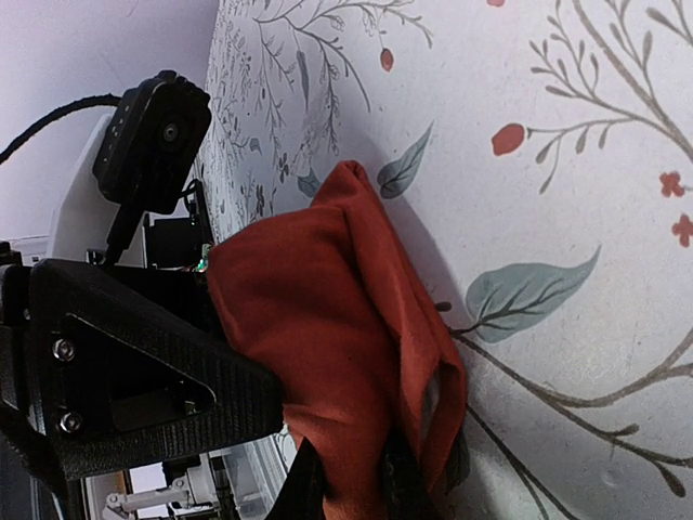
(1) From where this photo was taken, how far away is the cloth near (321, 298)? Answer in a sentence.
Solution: I'd say 3.8 in.
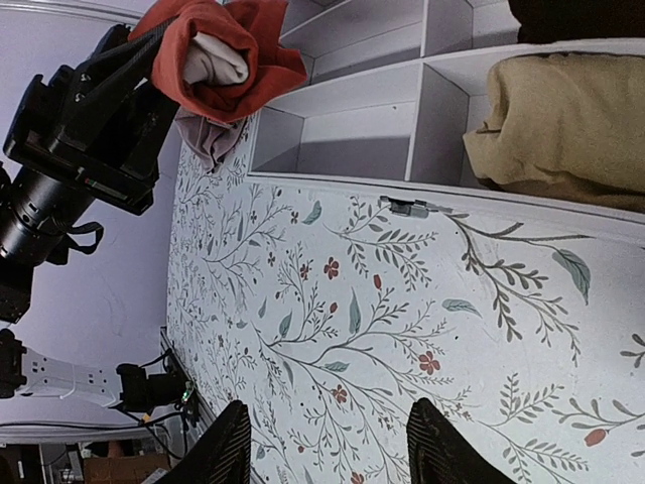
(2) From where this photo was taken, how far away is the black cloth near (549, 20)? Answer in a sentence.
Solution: I'd say 3.2 in.
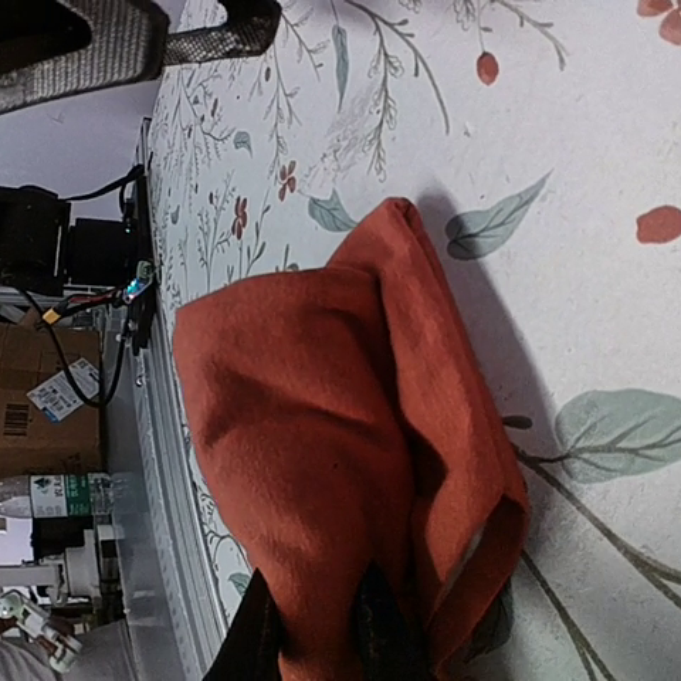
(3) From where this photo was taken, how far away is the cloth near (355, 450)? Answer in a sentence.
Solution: I'd say 3.2 in.
